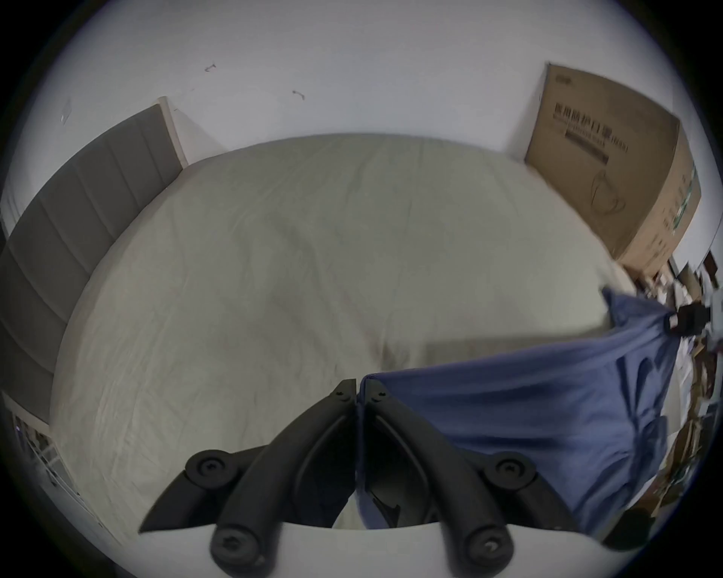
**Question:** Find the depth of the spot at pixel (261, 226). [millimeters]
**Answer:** 300 millimeters.

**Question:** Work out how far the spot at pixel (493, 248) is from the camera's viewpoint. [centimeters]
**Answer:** 27.2 centimeters.

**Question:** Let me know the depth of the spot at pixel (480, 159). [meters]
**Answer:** 0.524 meters.

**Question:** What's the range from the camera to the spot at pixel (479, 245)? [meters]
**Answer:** 0.274 meters.

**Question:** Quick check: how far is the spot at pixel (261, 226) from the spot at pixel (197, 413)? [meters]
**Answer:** 0.269 meters.

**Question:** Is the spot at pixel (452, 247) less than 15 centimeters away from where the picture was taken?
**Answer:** Nope.

